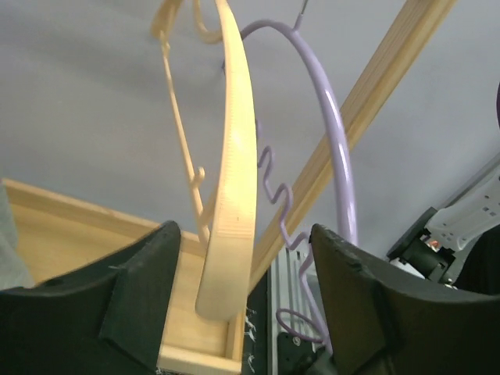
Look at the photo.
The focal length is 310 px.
### How far sideways must you move the gripper to be aligned with the grey cloth seen at (14, 273)?
11.9 in left.

### Say the depth of the grey cloth seen at (14, 273).
The camera is 15.2 in from the grey cloth seen at (14, 273).

